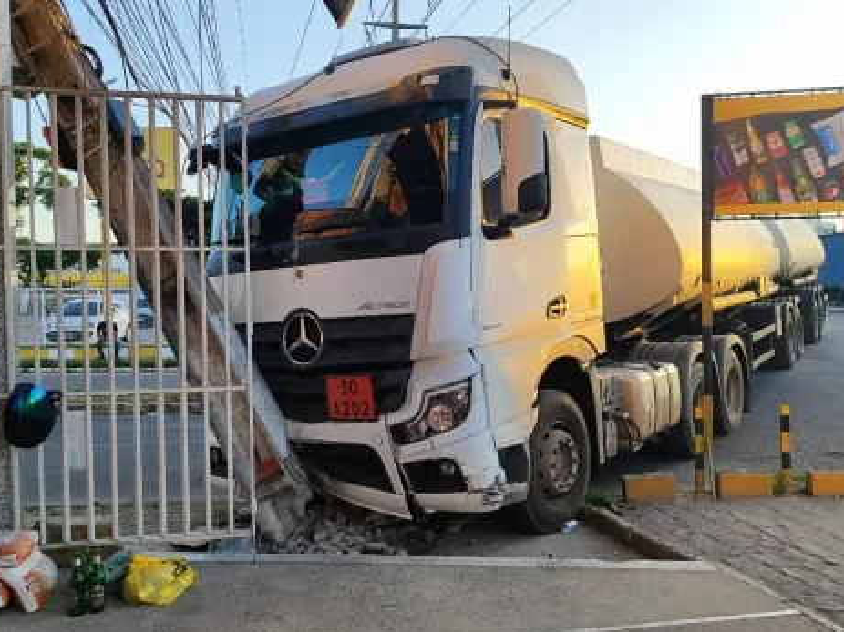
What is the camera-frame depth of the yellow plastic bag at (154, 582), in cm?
459.8
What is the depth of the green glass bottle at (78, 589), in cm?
439.5
